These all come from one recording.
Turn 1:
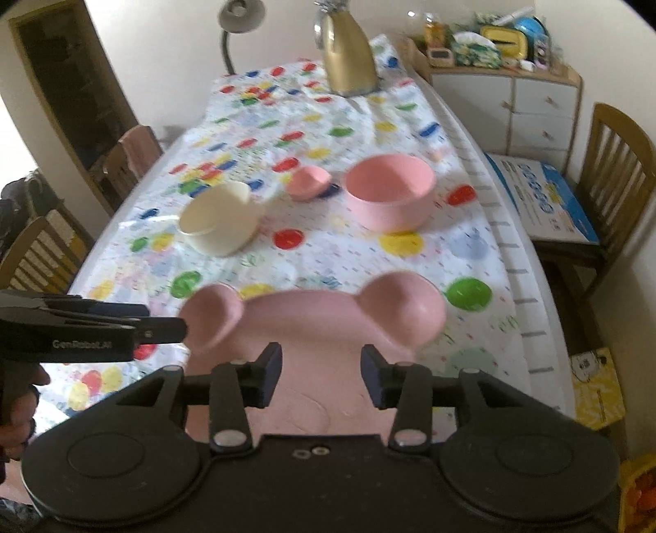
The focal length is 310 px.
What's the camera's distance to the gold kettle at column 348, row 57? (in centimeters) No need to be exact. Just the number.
62

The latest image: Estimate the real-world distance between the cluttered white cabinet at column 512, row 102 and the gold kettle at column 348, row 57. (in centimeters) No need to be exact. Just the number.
57

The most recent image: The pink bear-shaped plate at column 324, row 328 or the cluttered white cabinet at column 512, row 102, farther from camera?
cluttered white cabinet

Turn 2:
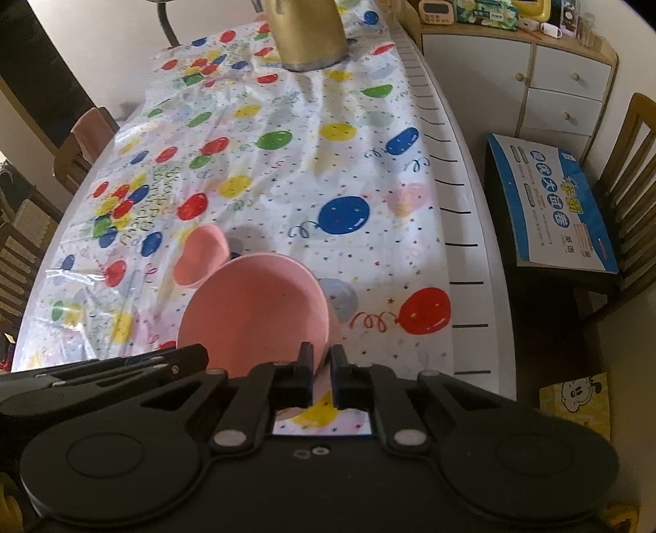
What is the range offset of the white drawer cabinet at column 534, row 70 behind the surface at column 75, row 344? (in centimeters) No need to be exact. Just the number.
17

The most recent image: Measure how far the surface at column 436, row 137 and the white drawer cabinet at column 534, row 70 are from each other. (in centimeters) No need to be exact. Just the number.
55

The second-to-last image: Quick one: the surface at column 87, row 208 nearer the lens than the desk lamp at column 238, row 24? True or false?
False

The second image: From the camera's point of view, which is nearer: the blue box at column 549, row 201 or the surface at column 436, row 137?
surface at column 436, row 137

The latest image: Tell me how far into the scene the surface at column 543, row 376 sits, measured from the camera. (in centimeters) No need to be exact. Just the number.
72

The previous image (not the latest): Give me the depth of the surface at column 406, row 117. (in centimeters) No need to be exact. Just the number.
55

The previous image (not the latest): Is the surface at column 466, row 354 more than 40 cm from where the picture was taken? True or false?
False

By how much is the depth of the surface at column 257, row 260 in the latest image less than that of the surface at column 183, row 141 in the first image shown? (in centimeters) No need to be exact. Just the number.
59

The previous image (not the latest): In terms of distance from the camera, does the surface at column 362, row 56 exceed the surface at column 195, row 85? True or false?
False

